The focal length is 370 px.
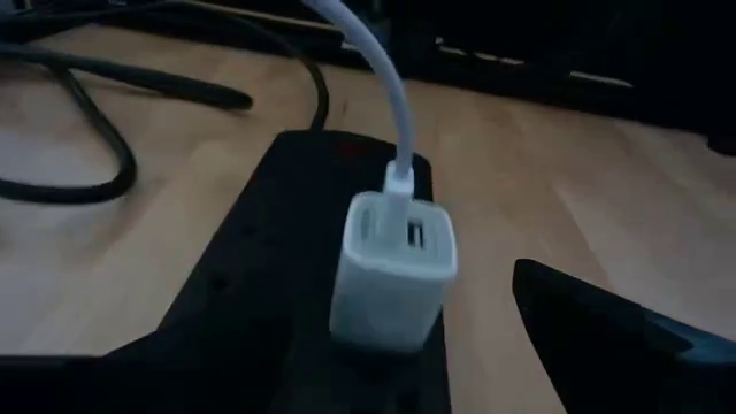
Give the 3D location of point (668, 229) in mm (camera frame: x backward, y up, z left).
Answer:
(-273, -14, -220)

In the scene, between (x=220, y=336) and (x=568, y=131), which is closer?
(x=220, y=336)

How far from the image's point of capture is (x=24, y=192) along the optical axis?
0.168 meters

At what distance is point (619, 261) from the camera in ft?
0.771

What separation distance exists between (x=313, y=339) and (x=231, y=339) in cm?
6.3

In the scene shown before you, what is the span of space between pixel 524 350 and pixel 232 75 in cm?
34.5

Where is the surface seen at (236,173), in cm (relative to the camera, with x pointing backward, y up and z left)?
(-23.9, 2.4, 8.7)

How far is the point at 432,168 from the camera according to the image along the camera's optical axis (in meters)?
0.289

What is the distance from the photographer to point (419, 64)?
16.53 inches

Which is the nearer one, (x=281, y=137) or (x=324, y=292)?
(x=324, y=292)

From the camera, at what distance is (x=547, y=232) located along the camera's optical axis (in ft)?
0.814

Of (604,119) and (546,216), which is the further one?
(604,119)

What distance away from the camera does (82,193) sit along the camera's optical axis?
0.179 m

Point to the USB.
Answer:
(398, 101)

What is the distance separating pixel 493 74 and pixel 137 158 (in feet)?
1.243

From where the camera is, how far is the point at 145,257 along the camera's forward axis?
17.6cm

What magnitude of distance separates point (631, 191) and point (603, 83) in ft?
0.738

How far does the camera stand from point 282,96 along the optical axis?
0.345 meters
